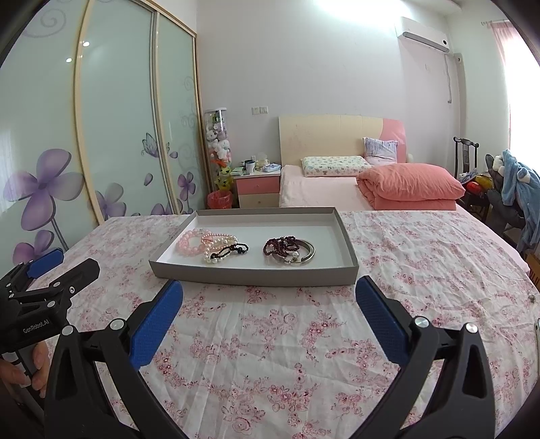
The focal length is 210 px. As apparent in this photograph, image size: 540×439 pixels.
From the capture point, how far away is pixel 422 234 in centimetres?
36.9

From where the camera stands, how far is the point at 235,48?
1770 mm

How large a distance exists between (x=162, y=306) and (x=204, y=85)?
259.5cm

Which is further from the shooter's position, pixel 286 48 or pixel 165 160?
pixel 286 48

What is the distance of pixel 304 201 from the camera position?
1381 mm

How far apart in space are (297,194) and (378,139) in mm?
1341

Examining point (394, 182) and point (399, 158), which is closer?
point (394, 182)

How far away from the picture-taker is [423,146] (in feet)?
6.676

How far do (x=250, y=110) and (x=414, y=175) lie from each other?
5.940 feet

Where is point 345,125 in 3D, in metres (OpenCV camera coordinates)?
(0.835, -1.028, 2.021)

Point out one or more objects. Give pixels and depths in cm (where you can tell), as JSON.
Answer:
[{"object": "dark red bead bracelet", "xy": [279, 245]}, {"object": "silver bangle", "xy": [304, 256]}, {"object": "pink bead bracelet", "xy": [190, 240]}, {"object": "shallow grey tray", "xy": [250, 276], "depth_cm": 28.4}, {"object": "pink floral cloth", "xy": [422, 270], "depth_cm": 27.3}, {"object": "black bead bracelet", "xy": [232, 248]}]

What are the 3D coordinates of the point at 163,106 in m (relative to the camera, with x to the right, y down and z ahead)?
(-0.902, -0.960, 1.418)

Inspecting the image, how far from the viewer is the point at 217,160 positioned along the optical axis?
7.146 ft

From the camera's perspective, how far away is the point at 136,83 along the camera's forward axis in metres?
1.041

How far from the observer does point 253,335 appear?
0.218 metres

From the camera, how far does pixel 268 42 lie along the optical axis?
1.722m

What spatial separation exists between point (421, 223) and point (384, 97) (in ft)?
7.445
